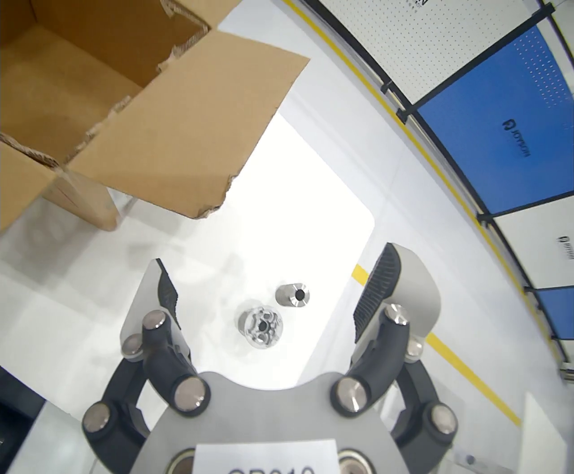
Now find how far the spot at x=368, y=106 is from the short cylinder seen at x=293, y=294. 76.5 in.
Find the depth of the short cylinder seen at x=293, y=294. 12.8 in.
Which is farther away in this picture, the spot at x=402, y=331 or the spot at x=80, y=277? The spot at x=80, y=277.
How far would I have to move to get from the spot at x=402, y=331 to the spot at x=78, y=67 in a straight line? 20.2 in.
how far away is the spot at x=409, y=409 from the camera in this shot 2.8 in.
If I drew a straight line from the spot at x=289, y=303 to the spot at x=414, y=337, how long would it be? 10.9 in.
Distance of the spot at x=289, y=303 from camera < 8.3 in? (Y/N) N.
